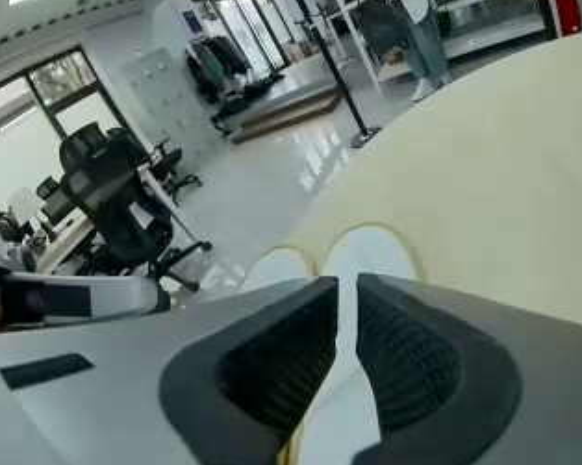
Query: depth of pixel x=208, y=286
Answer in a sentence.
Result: The scene depth at pixel x=208, y=286 is 206 centimeters.
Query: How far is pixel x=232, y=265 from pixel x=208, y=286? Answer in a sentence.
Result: From pixel x=232, y=265 to pixel x=208, y=286 it is 22 centimeters.
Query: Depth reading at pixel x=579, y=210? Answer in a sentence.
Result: The range from the camera to pixel x=579, y=210 is 18 centimeters.
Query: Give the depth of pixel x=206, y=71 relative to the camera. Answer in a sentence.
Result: From where the picture was taken, pixel x=206, y=71 is about 442 centimeters away.
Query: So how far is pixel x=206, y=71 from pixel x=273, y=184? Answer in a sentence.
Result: Pixel x=206, y=71 and pixel x=273, y=184 are 329 centimeters apart.
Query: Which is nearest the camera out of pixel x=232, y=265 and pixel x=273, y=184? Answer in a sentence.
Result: Of pixel x=232, y=265 and pixel x=273, y=184, the camera is closer to pixel x=232, y=265.
